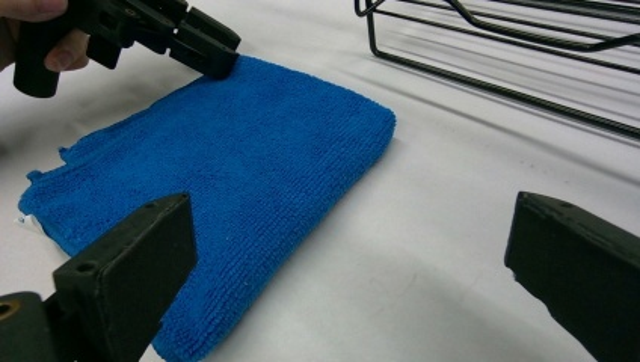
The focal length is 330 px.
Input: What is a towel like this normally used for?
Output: Wiping and drying
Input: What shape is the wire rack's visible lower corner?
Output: Rounded
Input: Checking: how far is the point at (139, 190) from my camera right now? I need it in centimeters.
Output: 18 cm
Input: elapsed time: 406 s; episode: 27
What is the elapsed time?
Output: 406 s
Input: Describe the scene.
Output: A folded blue towel lies on a white surface, with a black gripper tool held by a hand touching its far edge. Two dark gripper jaws show at the sides of the view. Part of a black wire rack is at the upper right.
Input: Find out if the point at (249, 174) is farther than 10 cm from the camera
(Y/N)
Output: Y
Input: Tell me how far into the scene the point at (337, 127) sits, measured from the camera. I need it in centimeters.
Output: 18 cm
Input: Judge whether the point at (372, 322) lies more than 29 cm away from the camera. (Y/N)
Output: N
